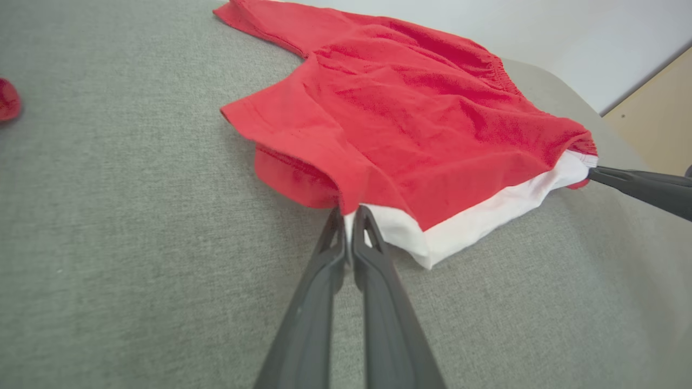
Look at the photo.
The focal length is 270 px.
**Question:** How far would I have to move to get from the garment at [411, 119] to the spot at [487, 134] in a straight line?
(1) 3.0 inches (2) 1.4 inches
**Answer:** (1)

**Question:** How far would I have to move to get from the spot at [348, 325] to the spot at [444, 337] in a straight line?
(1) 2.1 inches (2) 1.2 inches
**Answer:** (1)

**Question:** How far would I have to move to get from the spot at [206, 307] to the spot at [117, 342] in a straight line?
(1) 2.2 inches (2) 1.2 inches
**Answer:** (2)

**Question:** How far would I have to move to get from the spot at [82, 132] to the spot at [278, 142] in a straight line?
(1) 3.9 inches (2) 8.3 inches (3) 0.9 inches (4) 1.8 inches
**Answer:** (1)

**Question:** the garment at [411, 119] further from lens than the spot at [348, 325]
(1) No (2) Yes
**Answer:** (2)

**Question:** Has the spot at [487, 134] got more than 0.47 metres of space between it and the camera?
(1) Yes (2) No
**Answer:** (2)

